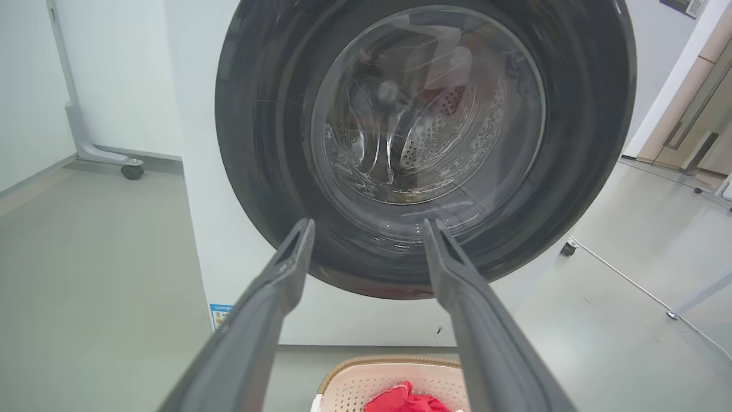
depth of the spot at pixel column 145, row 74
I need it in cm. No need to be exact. Roughly 86 centimetres from the viewpoint.
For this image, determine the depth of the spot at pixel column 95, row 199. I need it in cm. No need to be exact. Roughly 83 centimetres.
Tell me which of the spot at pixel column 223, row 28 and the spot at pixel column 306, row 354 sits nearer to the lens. The spot at pixel column 223, row 28 is nearer.
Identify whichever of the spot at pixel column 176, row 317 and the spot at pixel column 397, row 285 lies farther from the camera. The spot at pixel column 176, row 317 lies farther out.
